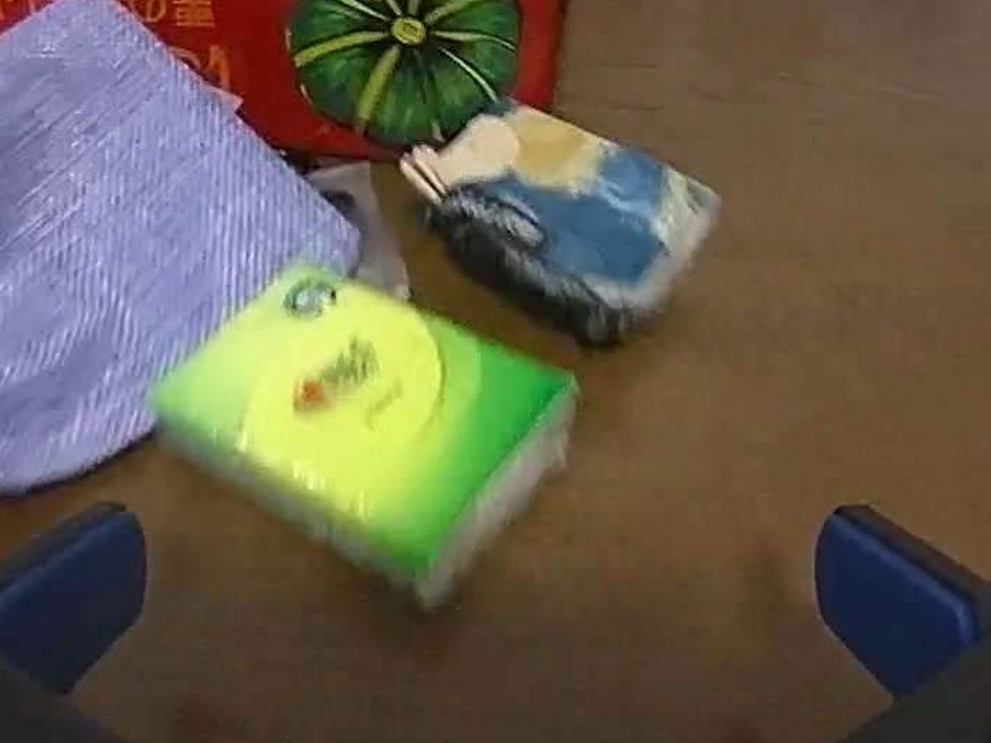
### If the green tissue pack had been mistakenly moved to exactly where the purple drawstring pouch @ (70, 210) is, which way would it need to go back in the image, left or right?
right

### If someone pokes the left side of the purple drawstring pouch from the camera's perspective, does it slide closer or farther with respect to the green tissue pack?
closer

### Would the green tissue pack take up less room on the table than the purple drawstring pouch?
yes

